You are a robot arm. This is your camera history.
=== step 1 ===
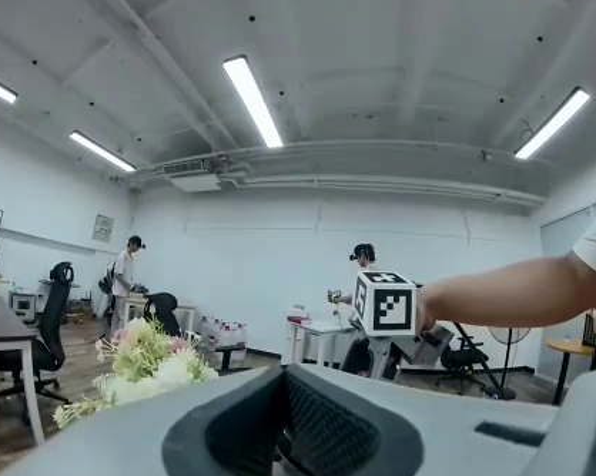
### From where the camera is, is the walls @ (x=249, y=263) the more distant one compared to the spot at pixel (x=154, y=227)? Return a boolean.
false

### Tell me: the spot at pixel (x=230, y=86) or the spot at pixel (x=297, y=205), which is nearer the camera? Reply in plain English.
The spot at pixel (x=230, y=86) is nearer.

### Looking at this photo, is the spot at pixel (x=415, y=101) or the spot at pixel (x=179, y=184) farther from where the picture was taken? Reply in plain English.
The spot at pixel (x=179, y=184), it's more distant.

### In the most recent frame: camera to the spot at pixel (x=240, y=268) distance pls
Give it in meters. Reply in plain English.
It's 3.74 meters away.

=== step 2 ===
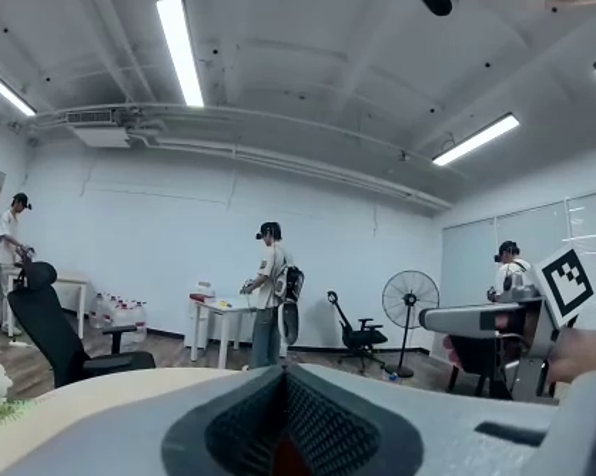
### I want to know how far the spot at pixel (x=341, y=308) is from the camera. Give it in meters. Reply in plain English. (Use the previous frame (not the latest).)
Roughly 3.24 meters.

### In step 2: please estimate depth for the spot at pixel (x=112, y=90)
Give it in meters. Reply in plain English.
Somewhere near 2.37 meters.

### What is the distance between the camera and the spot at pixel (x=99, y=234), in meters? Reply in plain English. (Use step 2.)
About 2.74 meters from the camera.

